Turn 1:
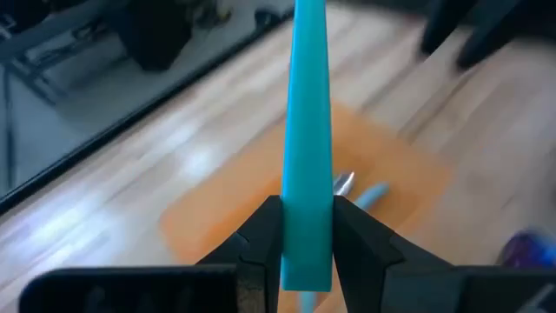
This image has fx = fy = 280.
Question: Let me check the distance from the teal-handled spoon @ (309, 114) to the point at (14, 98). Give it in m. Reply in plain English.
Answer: About 4.06 metres.

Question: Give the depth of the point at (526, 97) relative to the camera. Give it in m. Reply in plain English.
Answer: Around 0.38 metres.

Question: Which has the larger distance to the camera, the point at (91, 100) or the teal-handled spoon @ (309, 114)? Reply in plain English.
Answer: the point at (91, 100)

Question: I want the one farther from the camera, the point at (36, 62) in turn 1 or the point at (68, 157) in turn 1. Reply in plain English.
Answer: That's the point at (36, 62) in turn 1.

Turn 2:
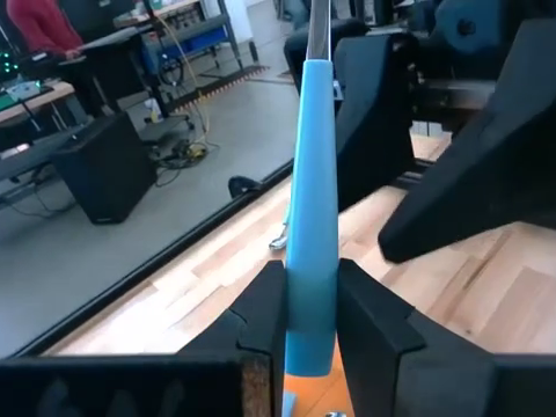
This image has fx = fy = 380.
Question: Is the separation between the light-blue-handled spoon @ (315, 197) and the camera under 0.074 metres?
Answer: No

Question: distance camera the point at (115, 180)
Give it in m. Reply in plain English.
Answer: It's about 2.66 metres away.

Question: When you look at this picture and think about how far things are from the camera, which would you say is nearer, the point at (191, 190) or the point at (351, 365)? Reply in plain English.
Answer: The point at (351, 365) is the nearer one.

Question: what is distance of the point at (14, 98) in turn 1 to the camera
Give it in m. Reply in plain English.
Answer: 2.95 metres from the camera.

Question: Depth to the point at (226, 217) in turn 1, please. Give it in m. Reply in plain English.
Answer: Somewhere near 0.37 metres.

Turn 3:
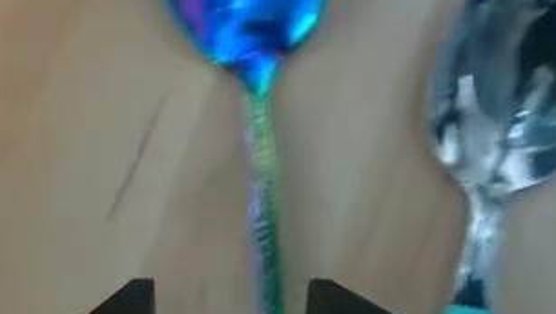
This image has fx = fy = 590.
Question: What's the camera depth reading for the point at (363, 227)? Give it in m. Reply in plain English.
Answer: Around 0.15 metres.

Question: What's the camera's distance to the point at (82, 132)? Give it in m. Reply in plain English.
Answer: 0.15 metres.

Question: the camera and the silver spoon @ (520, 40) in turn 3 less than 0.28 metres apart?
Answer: Yes

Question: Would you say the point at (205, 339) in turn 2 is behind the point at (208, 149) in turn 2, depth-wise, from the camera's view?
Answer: No

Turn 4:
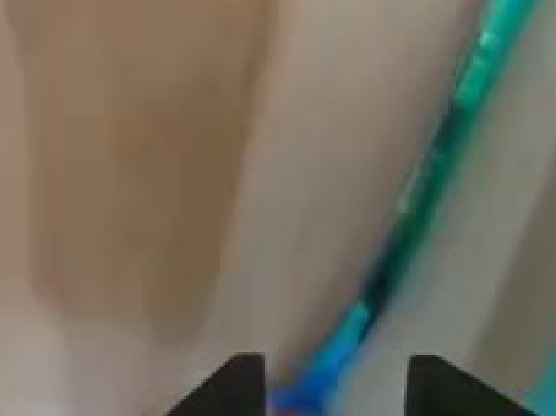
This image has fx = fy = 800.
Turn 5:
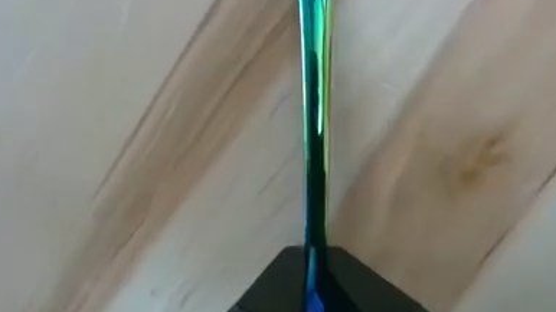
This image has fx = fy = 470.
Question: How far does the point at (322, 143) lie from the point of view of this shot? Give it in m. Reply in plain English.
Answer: I'd estimate 0.10 metres.

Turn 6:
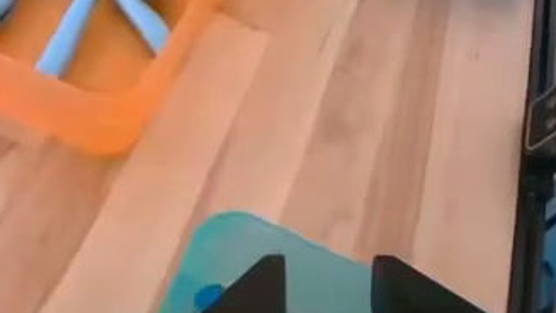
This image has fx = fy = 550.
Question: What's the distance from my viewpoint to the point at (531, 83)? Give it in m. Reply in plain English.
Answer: Close to 0.41 metres.

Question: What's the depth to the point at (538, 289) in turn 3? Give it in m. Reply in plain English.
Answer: Roughly 0.15 metres.

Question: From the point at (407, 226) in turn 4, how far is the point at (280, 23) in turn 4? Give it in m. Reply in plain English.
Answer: About 0.03 metres.

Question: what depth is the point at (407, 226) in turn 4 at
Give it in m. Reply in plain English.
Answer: Maybe 0.11 metres.

